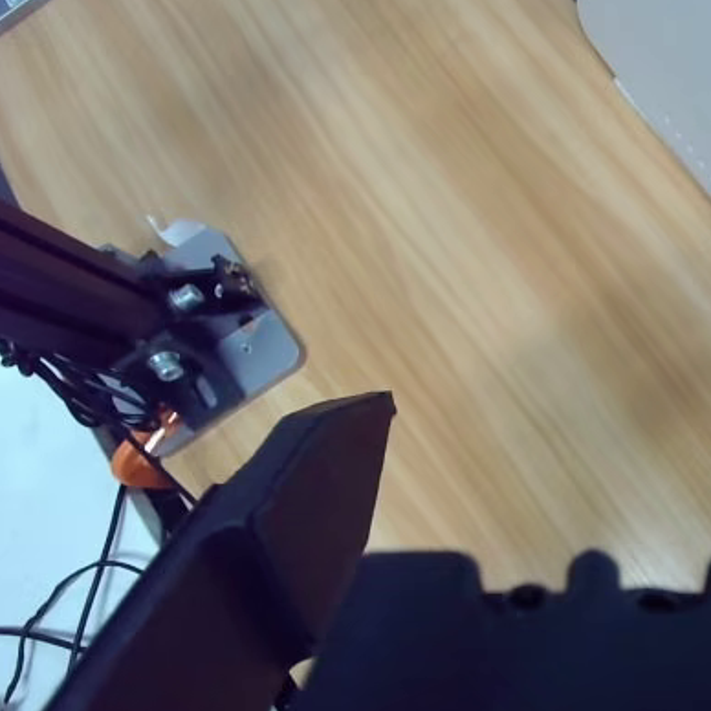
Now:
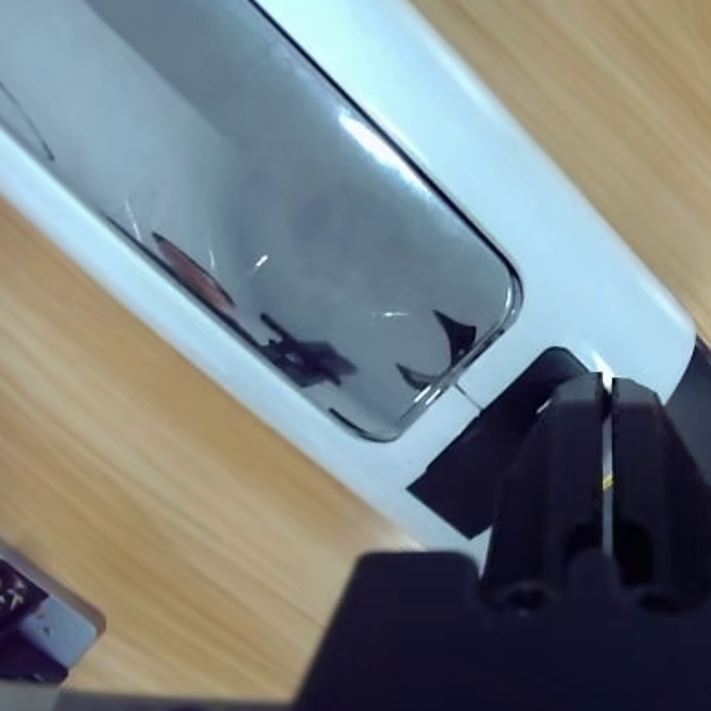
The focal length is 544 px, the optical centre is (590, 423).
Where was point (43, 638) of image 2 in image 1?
[237, 357]
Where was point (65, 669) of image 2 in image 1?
[241, 399]
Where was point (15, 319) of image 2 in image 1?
[348, 79]
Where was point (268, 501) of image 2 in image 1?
[507, 260]
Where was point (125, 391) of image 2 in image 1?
[417, 145]
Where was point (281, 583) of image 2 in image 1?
[493, 346]
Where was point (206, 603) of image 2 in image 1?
[413, 355]
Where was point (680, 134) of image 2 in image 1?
out of view
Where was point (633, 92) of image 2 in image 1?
out of view
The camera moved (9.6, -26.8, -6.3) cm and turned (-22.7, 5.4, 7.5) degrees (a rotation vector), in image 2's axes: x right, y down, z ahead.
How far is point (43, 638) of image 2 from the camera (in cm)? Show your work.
Match in image 1: (237, 357)
Lens distortion: too large to triangulate
Depth by eye: about 33.6 cm
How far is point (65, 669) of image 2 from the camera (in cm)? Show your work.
Match in image 1: (241, 399)
Lens distortion: too large to triangulate
Depth by eye: about 34.3 cm
